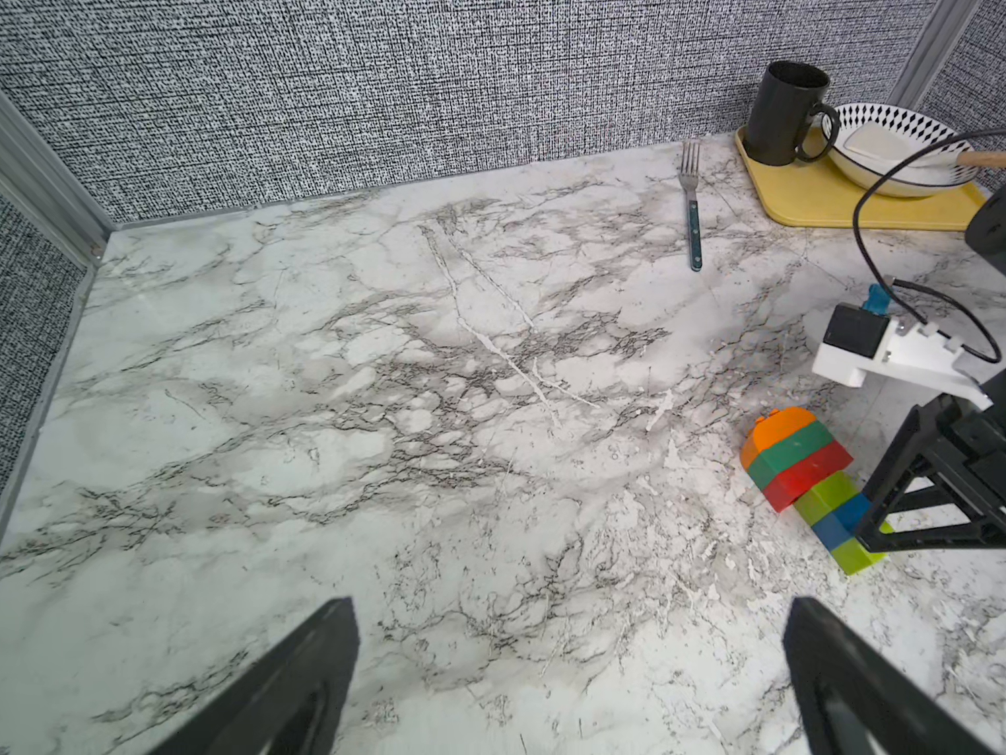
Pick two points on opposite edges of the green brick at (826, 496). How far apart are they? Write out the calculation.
True span ≈ 4.2 cm
Edge pixels: (801, 514), (850, 479)
Span in pixels = √((850 - 801)² + (514 - 479)²) = 60 px
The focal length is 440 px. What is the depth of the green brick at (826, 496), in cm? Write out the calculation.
Depth = focal length × true span / span in pixels = 440 × 4.2 / 60 = 30.8 cm
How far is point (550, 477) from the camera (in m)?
0.345
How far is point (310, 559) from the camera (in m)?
0.304
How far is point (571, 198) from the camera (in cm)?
54.2
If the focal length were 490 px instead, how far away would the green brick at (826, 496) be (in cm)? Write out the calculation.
Depth = focal length × true span / span in pixels = 490 × 4.2 / 60 = 34.3 cm
